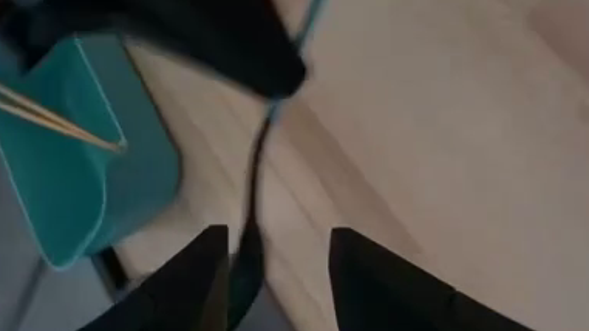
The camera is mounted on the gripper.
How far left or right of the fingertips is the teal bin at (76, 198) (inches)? Best guess: 6in left.
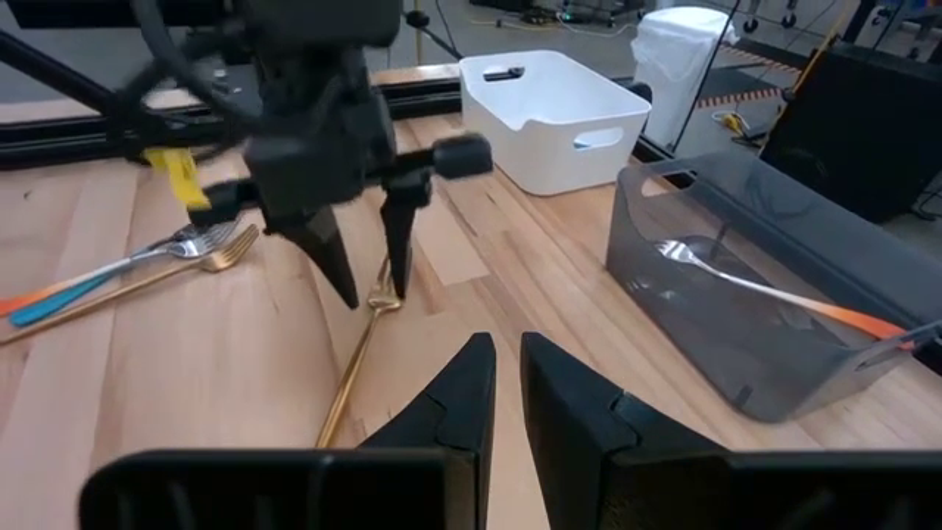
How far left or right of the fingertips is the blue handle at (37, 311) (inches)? Best guess: 12in left.
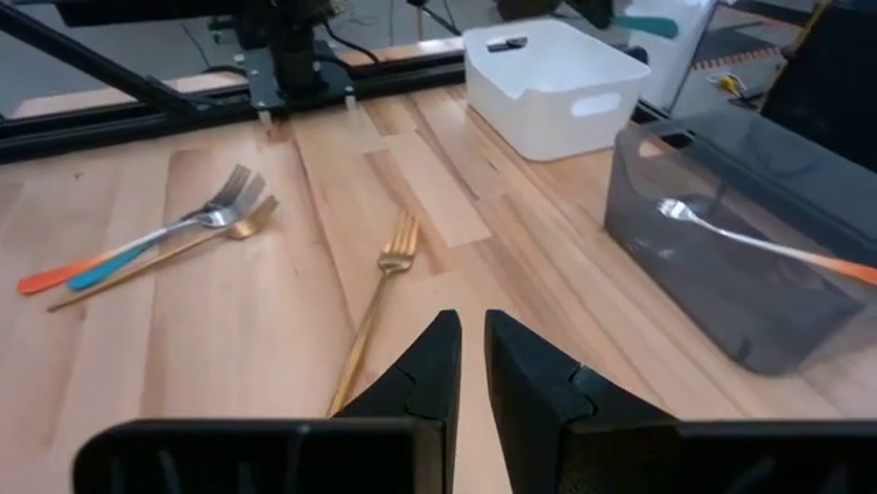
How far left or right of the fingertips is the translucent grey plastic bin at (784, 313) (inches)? Best guess: 7in right.
